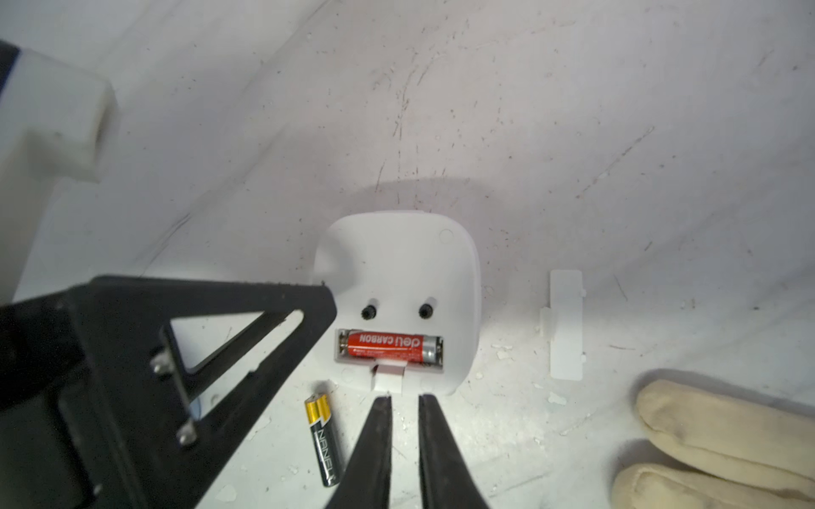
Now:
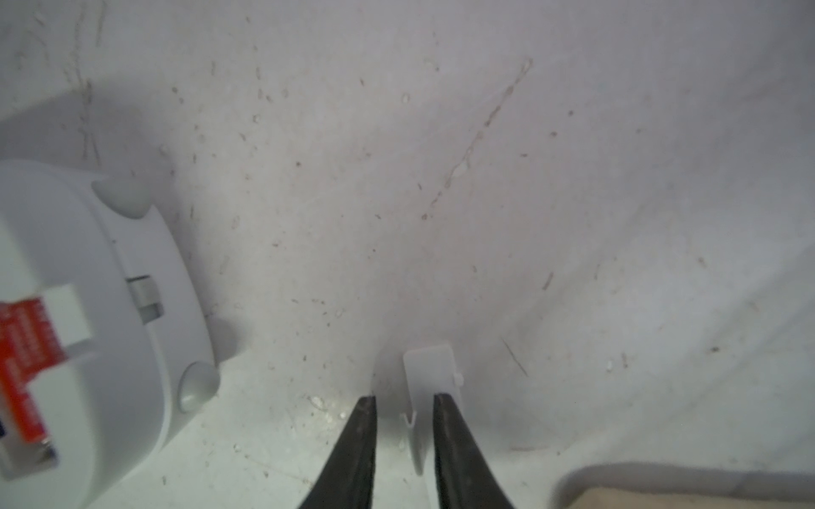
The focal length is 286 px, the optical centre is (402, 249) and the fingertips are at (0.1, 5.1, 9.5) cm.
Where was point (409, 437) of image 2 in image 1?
[543, 324]
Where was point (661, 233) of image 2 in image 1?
[724, 230]
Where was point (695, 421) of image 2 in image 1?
[739, 353]
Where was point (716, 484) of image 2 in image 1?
[755, 399]
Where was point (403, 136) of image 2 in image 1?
[573, 152]
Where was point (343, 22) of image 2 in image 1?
[551, 93]
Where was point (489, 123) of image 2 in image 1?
[624, 154]
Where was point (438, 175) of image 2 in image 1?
[590, 176]
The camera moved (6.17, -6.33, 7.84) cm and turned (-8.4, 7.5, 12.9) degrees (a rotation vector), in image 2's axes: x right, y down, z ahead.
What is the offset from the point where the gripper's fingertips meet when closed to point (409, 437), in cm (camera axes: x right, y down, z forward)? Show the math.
Same point in image 1: (543, 324)
Lens distortion: small
Without the rotation = (543, 324) rotated by (8.4, -7.5, -12.9) degrees = (505, 251)
Shift in y = 251 − 437 = -186 px
Pixels from centre = 251 − 249 = 2 px
Depth = (focal length × move down − pixels from centre × move ahead) / shift = (286 × (-6.33) − 2 × 7.84) / (-186) = (-1810.38 − 15.68) / (-186) = -1826.06 / (-186) = 9.8 cm
Right of the camera ≈ 0.3 cm
Down from the camera ≈ 6.1 cm
From the fingertips = (right, down, depth) − fingertips = (0.3, 6.1, 9.8) − (0.1, 5.1, 9.5) = (0.2, 1.0, 0.3) cm
If I closed now, would that point be between the fingertips? maybe
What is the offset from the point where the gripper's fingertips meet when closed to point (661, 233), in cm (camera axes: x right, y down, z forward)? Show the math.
Same point in image 1: (724, 230)
Lens distortion: small
Without the rotation = (724, 230) rotated by (8.4, -7.5, -12.9) degrees = (644, 131)
Shift in y = 131 − 233 = -102 px
Pixels from centre = 131 − 249 = -118 px
Depth = (focal length × move down − pixels from centre × move ahead) / shift = (286 × (-6.33) − (-118) × 7.84) / (-102) = (-1810.38 − (-925.12)) / (-102) = -885.26 / (-102) = 8.7 cm
Right of the camera = (x − centre x) × depth / focal length = (661 − 402) × 8.7 / 286 = 7.9 cm
Down from the camera = (y − centre y) × depth / focal length = (233 − 249) × 8.7 / 286 = -0.5 cm
From the fingertips = (right, down, depth) − fingertips = (7.9, -0.5, 8.7) − (0.1, 5.1, 9.5) = (7.8, -5.6, -0.8) cm
If I closed now, would that point be between the fingertips? no
